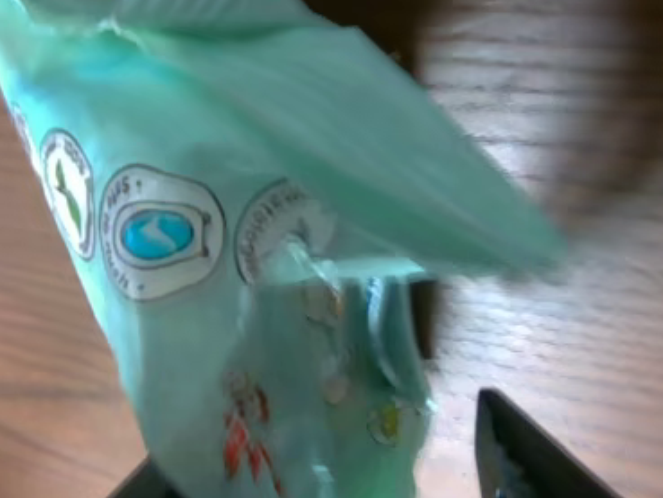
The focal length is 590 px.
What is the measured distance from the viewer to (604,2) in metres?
0.07

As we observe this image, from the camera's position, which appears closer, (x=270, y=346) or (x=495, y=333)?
(x=270, y=346)

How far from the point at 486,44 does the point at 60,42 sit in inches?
2.01

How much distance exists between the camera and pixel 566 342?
0.11 m

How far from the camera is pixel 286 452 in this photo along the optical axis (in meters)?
0.08

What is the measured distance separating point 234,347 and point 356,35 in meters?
0.04

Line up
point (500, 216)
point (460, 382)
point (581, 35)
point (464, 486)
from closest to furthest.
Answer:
1. point (500, 216)
2. point (581, 35)
3. point (460, 382)
4. point (464, 486)

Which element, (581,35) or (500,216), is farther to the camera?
(581,35)

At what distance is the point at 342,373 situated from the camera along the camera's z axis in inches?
3.67

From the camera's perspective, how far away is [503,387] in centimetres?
12.1

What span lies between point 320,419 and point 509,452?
0.03 m

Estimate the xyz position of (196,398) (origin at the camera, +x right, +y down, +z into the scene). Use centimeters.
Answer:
(-1.5, 1.6, 6.3)

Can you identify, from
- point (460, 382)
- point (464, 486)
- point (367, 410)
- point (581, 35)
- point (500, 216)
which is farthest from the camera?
point (464, 486)

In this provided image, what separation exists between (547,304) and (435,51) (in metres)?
0.05

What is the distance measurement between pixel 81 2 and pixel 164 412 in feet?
0.15

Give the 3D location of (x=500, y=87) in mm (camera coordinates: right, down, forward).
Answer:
(23, -22, 78)

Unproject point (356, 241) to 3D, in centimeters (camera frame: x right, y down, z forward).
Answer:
(0.2, -0.1, 5.4)

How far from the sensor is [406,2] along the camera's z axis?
0.07m

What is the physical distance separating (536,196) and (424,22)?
0.03 m

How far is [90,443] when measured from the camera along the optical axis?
214mm

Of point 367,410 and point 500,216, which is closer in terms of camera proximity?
point 500,216

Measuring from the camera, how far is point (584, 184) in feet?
0.28

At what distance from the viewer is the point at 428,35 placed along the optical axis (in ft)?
0.25
